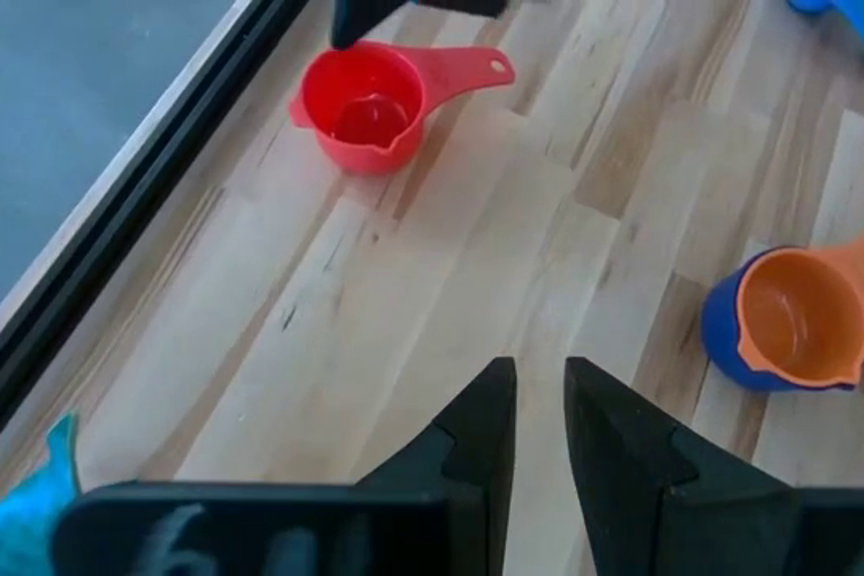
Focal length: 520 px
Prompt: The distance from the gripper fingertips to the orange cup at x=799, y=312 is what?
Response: ~11.8 inches

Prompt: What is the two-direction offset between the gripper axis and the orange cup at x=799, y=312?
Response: 7.4 inches right, 2.9 inches down

